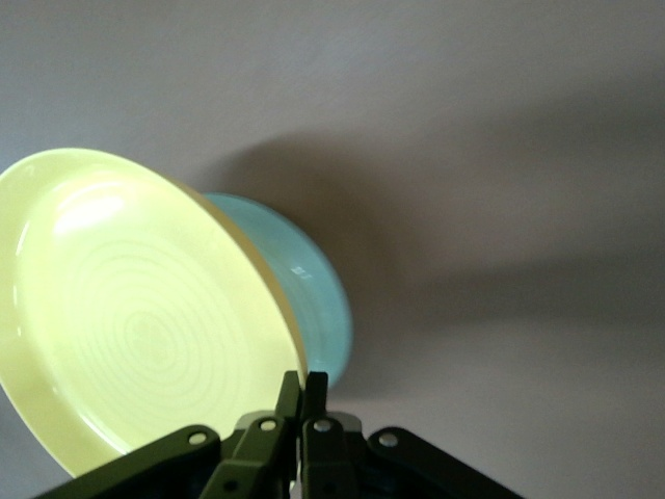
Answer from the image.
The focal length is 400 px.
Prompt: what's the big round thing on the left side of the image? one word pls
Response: Plate

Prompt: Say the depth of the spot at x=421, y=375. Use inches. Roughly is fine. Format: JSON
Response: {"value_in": 10}

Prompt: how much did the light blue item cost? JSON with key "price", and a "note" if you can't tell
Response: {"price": null, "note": "can't tell the price from a photo"}

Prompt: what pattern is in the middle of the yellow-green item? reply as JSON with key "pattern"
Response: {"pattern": "concentric rings"}

